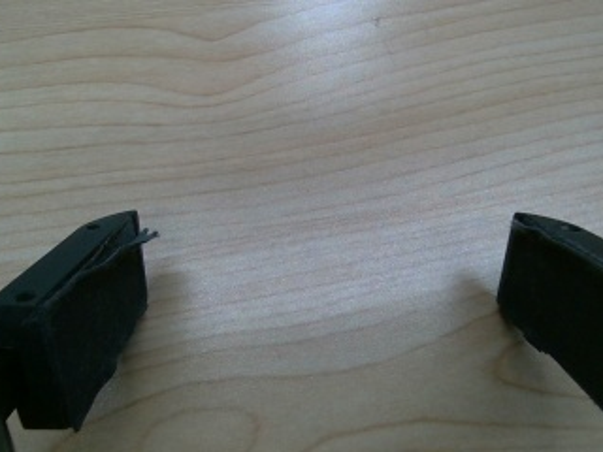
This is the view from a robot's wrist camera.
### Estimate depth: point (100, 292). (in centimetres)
7.1 cm.

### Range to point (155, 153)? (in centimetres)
11.7 cm.

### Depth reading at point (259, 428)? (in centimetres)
8.7 cm.

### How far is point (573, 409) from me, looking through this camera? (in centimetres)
8.7 cm.

